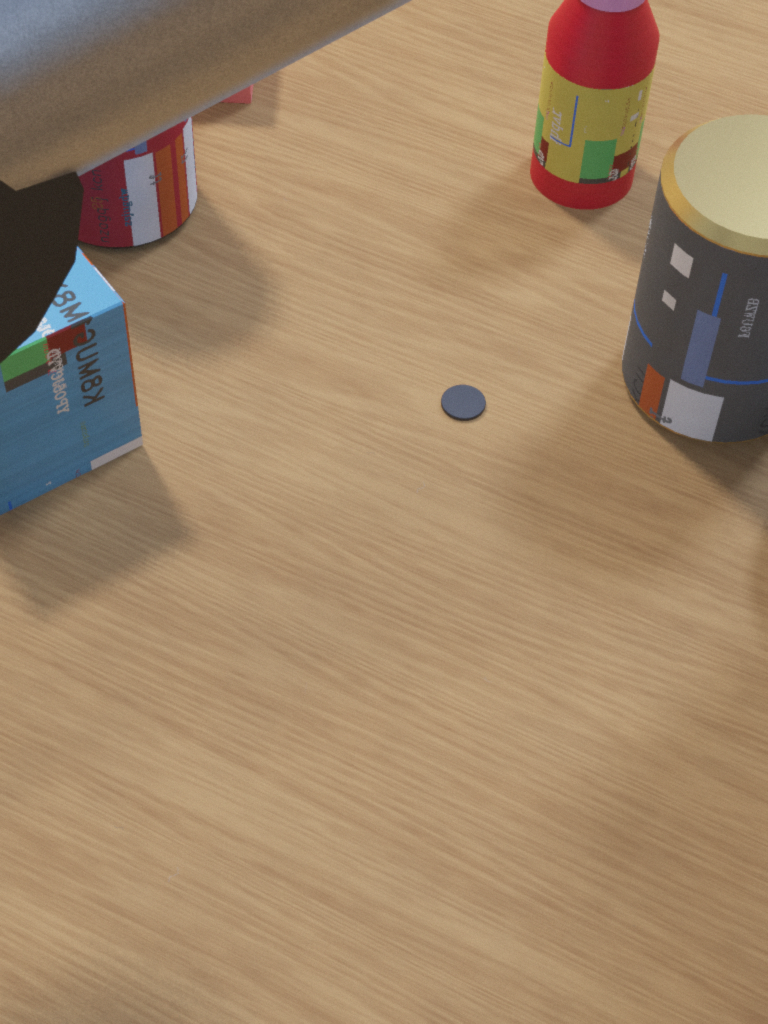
### what depth is the coin at (463,402) at
I need it in centimeters. Answer in JSON.
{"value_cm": 69.5}

### What is the depth value of the point at (632,119) (centimeters)? Answer in JSON.
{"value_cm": 73.4}

### For this image, determine the depth of the point at (42,765). I need it in centimeters. Answer in JSON.
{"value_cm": 59.3}

